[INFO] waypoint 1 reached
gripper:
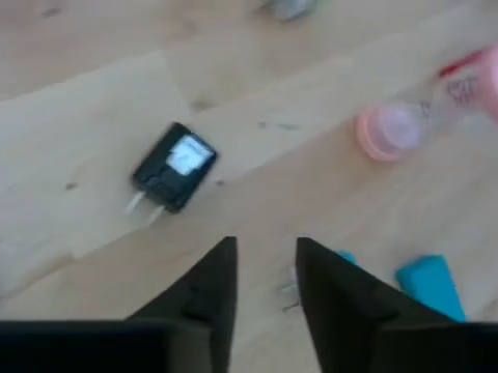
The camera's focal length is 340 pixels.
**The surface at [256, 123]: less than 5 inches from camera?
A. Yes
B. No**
B

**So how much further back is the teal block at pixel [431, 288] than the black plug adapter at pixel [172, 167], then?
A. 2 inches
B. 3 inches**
B

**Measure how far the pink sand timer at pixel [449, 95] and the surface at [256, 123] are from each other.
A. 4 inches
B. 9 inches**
A

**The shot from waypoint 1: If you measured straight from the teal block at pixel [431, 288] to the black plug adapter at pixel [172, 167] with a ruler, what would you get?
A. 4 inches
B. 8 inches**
B

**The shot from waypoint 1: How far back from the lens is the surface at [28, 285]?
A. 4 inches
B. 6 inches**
B

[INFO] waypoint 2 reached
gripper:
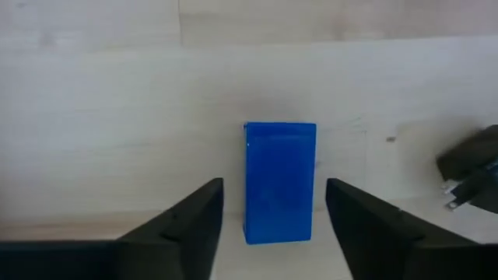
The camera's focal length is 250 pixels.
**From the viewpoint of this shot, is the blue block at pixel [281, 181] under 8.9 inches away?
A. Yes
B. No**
A

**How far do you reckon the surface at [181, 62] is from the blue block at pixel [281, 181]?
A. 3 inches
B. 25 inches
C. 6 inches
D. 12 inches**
A

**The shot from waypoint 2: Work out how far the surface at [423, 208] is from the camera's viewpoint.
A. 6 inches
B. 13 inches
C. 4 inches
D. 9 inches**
A

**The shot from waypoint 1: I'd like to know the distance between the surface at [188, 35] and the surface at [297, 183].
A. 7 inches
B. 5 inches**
B

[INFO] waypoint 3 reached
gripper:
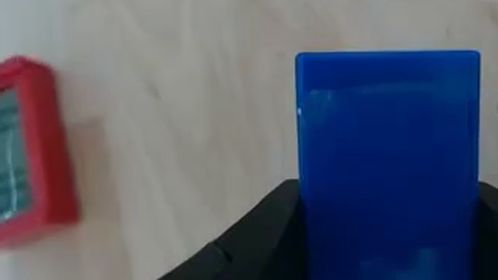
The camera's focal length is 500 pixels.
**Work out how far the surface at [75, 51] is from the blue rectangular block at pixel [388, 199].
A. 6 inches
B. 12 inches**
A

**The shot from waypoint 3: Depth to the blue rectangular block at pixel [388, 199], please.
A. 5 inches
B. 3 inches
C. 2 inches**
B

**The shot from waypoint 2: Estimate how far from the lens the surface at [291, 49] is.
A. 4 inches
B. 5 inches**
B

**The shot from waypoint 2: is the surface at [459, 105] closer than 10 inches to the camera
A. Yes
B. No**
A

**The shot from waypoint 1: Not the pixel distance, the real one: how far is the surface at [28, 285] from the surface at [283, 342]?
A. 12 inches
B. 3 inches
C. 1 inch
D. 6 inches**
D

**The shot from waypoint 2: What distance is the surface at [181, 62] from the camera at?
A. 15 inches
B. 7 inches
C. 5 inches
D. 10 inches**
C

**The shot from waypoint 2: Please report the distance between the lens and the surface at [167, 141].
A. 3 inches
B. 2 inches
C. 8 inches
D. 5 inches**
D

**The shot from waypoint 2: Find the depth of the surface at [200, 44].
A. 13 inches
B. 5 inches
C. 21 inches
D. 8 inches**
B

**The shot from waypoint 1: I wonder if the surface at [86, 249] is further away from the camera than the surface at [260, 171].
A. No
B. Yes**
A

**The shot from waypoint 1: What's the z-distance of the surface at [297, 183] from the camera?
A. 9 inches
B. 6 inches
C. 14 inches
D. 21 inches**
A

